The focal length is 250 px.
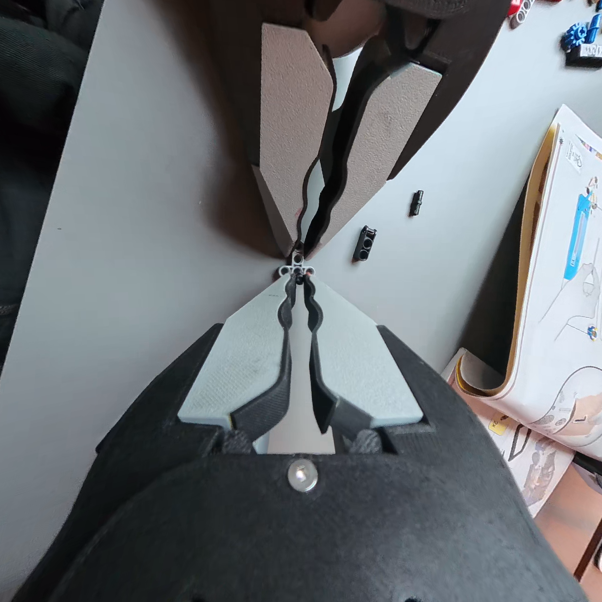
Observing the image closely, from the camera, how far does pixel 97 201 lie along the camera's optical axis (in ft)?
0.445

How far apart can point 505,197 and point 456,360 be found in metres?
0.131

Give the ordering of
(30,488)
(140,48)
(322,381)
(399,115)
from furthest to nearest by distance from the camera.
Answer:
(30,488)
(140,48)
(399,115)
(322,381)

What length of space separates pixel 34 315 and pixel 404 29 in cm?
20.8

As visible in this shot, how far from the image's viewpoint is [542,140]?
19.2cm

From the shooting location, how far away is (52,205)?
5.17 inches

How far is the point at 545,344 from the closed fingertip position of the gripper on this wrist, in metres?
0.180

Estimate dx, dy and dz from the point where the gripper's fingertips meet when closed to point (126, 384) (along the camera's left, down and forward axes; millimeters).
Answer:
(106, 65, 1)

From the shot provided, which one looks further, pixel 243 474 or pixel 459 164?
pixel 459 164

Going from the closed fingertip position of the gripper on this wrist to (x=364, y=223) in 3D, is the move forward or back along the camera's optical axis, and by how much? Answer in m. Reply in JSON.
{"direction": "forward", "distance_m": 0.019}

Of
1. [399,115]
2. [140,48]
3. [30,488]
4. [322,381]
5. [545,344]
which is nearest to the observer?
[322,381]

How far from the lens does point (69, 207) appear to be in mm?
133

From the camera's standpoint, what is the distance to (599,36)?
0.188 m

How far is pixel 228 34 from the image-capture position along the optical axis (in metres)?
0.072

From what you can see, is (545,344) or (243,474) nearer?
(243,474)

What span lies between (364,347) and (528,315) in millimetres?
159

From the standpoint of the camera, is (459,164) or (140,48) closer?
(140,48)

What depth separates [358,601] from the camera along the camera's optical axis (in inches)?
1.43

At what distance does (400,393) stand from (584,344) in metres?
0.221

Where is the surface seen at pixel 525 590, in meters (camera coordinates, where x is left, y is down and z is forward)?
(-0.033, 0.043, 0.037)

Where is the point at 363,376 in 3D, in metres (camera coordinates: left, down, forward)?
(-0.019, 0.023, 0.075)

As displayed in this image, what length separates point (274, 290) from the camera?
0.383ft

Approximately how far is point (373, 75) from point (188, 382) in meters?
0.120

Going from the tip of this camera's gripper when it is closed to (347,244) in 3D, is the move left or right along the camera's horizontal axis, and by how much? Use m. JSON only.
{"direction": "right", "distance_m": 0.032}

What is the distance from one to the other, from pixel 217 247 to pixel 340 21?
11.2 cm

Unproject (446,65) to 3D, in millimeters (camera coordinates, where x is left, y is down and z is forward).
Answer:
(-50, -81, 87)

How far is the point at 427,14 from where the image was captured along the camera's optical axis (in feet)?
0.241
